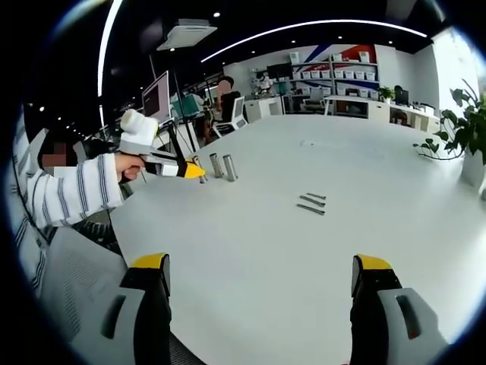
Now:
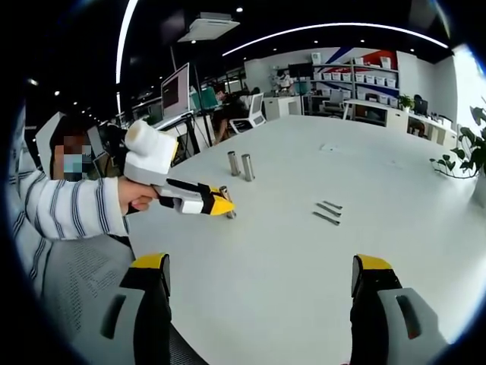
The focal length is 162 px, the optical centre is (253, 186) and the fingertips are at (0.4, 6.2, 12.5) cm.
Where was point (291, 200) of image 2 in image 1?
[275, 195]
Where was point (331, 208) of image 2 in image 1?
[315, 199]
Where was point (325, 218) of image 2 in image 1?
[310, 209]
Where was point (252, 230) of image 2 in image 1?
[239, 227]
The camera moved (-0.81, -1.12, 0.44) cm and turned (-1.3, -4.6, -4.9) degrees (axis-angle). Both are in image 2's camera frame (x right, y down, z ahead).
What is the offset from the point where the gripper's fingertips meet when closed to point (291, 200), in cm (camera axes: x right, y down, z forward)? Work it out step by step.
Same point in image 1: (275, 195)
Lens distortion: small
With the camera's turn undone = (275, 195) rotated by (1.3, 4.6, 4.9) degrees = (288, 194)
Shift in y = 194 - 200 = -6 px, too small to triangulate
Depth by eye ≈ 30.9 cm
Right of the camera ≈ 7.6 cm
Down from the camera ≈ 2.7 cm
Offset = (right, down, depth) - fingertips = (7.6, 2.7, 30.9) - (0.4, 6.2, 12.5) = (7.2, -3.5, 18.4) cm
Between the fingers? no
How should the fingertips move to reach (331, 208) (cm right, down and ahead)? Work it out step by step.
Same point in image 1: (315, 199)
Lens distortion: small
With the camera's turn undone = (315, 199) rotated by (1.3, 4.6, 4.9) degrees = (329, 202)
Shift in y = 202 - 208 = -6 px, too small to triangulate
Depth by eye ≈ 26.9 cm
Right of the camera ≈ 14.3 cm
Down from the camera ≈ 4.0 cm
Offset = (right, down, depth) - fingertips = (14.3, 4.0, 26.9) - (0.4, 6.2, 12.5) = (13.9, -2.2, 14.4) cm
Between the fingers? no
